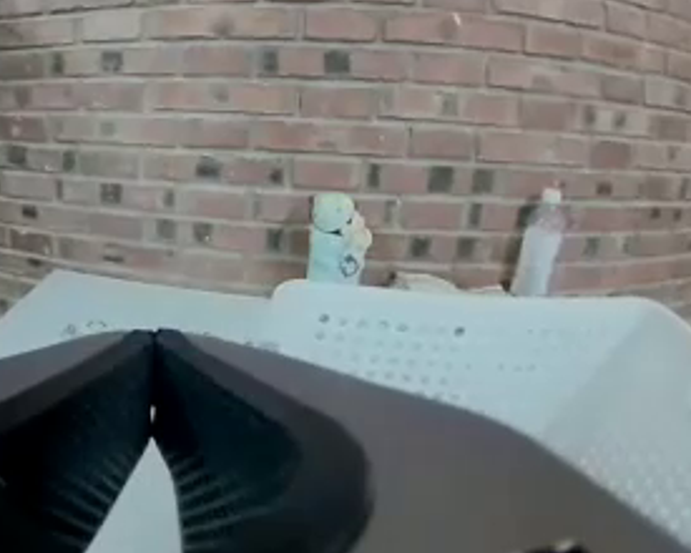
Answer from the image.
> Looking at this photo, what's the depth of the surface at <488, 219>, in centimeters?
71.2
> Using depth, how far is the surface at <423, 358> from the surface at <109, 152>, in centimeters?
54.1
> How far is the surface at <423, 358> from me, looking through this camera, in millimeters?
360
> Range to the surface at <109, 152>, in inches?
20.5
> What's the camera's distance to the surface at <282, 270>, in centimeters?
68.0
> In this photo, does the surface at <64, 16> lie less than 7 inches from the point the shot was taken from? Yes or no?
No
